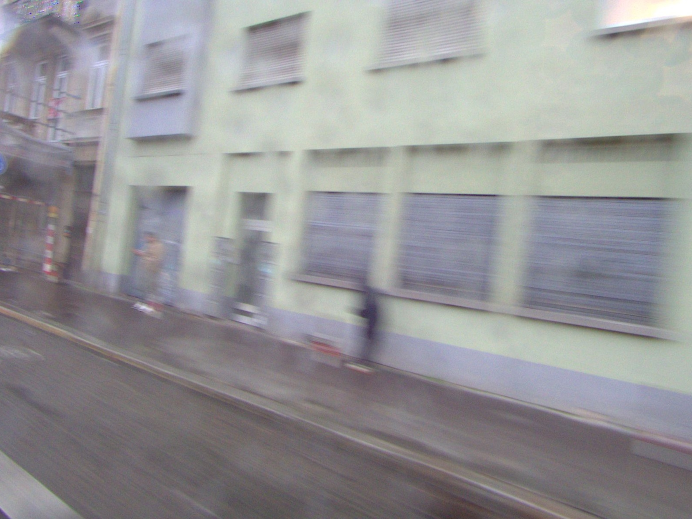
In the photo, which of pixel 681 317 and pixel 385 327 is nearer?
pixel 681 317

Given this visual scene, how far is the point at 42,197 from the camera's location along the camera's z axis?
12.8 metres

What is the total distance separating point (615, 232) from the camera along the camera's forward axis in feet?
18.2

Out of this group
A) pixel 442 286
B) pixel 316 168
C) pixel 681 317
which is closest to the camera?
pixel 681 317

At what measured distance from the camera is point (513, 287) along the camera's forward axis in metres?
5.99

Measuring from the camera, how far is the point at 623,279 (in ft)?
17.9

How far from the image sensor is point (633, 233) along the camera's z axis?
215 inches

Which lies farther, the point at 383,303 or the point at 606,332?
the point at 383,303

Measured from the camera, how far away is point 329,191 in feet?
26.6

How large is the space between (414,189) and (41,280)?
11.6m

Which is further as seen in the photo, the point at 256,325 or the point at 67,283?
the point at 67,283

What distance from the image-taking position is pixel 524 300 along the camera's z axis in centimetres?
611

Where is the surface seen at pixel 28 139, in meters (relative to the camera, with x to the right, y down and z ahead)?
(-8.47, -3.08, 11.68)

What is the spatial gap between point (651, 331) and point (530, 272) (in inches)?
62.7

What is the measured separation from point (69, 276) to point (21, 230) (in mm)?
1711

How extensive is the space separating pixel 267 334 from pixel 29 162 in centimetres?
914

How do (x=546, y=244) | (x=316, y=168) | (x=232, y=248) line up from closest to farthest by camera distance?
1. (x=546, y=244)
2. (x=316, y=168)
3. (x=232, y=248)

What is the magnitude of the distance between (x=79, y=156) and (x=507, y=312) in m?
12.9

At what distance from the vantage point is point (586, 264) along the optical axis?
5.72 m

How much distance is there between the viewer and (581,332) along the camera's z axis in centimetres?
547

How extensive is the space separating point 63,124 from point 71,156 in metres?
1.62

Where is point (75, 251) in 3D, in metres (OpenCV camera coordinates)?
(-8.26, -0.22, 13.27)

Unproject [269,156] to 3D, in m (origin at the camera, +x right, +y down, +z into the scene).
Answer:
(-1.58, -2.04, 8.91)
